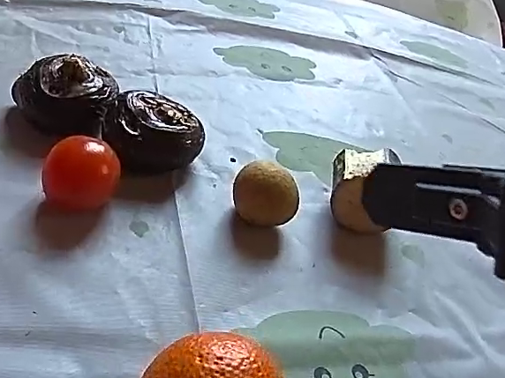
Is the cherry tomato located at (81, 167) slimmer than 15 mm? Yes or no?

no

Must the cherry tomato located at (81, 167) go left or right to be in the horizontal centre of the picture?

right

